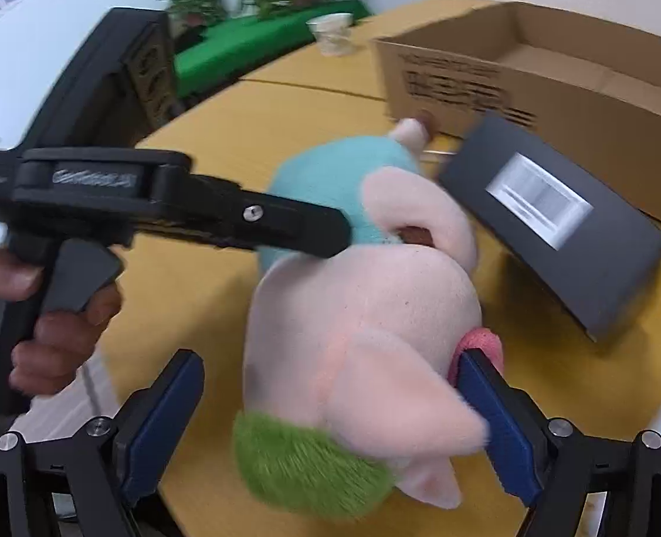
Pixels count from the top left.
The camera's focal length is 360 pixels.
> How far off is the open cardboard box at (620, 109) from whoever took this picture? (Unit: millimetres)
165
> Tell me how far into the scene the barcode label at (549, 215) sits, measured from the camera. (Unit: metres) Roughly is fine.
0.11
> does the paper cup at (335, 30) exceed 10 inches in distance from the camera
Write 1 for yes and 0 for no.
1
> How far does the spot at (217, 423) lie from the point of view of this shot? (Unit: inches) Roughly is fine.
7
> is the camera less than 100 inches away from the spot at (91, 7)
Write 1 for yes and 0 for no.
1
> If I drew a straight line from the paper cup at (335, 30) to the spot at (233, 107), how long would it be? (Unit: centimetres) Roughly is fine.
22
